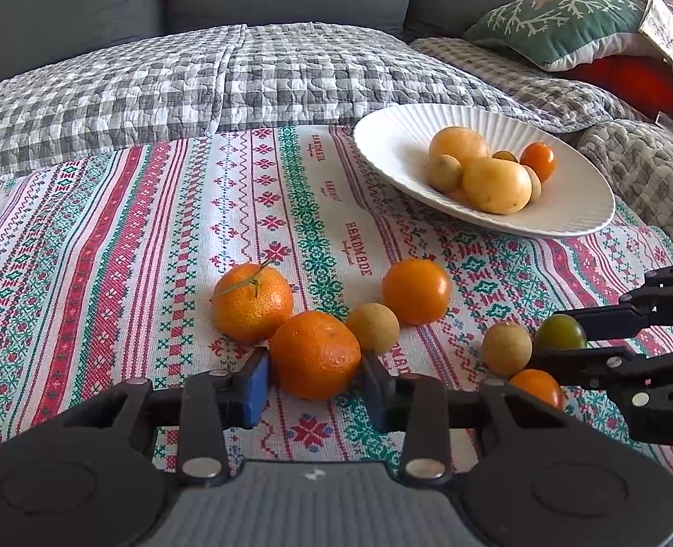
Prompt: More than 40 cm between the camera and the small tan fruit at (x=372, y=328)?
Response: no

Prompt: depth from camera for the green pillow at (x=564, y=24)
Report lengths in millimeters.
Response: 402 mm.

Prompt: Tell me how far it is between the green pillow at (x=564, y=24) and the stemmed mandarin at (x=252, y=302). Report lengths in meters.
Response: 0.599 m

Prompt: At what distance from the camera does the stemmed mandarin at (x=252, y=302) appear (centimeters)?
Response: Roughly 16.3 cm.

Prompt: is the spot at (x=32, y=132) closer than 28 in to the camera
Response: yes

